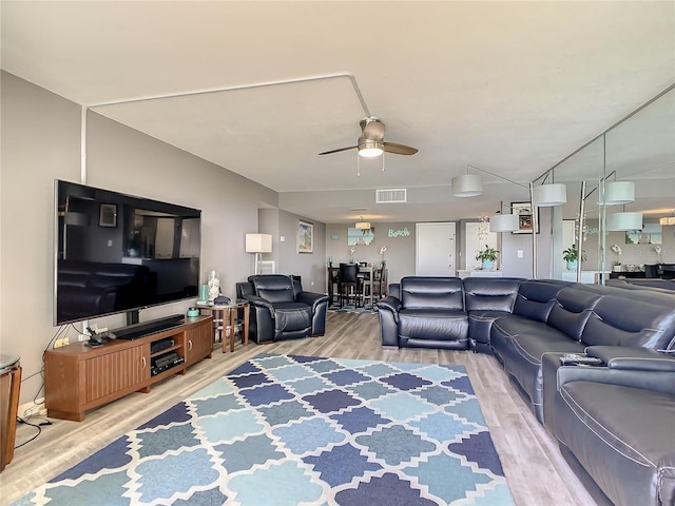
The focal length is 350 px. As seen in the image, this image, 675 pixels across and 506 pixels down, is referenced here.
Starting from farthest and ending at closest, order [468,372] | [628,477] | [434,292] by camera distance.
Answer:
1. [434,292]
2. [468,372]
3. [628,477]

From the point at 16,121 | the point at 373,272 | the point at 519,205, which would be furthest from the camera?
the point at 373,272

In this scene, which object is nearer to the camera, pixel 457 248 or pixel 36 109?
pixel 36 109

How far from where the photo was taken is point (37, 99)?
8.41 feet

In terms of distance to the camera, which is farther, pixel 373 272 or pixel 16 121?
pixel 373 272

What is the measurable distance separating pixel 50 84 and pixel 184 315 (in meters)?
2.34

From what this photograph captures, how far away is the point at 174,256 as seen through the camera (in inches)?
140

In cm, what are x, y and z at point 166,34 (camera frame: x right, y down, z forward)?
(-95, -122, 196)

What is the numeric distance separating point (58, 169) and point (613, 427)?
3758 millimetres

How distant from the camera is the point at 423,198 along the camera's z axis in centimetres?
620

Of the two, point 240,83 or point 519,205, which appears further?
point 519,205

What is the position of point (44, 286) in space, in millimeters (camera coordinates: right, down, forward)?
(-2179, 247, 2623)

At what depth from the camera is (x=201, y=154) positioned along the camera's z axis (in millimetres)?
4320

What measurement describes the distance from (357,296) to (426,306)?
3819 millimetres

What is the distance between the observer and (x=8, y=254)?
7.82ft

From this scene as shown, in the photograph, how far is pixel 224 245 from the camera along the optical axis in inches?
196

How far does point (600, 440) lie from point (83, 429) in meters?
2.92

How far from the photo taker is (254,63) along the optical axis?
2266 millimetres

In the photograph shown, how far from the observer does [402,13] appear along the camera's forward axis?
1.77 meters

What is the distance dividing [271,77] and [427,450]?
2605mm

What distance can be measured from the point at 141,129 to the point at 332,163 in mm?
2277

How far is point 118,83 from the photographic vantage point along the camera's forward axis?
8.35 feet

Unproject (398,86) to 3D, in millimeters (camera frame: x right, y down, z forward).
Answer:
(443, -1214, 2574)
